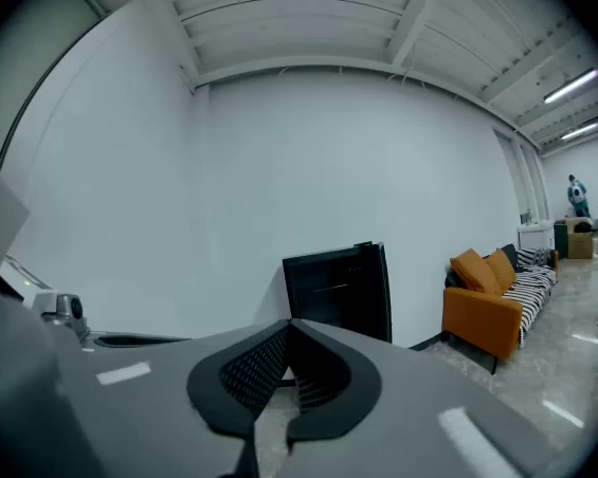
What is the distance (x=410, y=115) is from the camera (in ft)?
3.855

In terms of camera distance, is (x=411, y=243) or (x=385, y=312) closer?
(x=385, y=312)

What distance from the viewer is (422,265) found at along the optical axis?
106.7cm

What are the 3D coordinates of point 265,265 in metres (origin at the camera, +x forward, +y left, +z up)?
(1.016, 0.221, -0.176)

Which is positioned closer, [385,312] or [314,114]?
[385,312]

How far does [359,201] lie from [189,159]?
1312 mm

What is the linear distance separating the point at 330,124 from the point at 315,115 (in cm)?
14.0

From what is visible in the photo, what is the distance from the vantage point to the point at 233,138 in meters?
1.068

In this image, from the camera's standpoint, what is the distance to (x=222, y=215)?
102.3 centimetres

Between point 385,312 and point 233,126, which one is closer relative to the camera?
point 385,312

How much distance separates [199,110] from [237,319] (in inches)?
69.85

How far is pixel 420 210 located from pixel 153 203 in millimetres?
1789

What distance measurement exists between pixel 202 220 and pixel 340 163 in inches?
41.68

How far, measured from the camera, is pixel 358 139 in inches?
44.01

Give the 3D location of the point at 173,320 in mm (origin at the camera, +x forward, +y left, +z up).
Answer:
(644, 664, -429)

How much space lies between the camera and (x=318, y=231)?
3.444ft

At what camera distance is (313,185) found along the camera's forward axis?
107.1 centimetres

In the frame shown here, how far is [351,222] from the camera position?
106.5 centimetres

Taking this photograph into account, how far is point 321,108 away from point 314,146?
1.347 feet

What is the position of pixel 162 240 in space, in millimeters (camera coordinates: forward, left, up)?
(701, 736, -1)

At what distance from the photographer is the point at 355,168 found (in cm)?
109.6
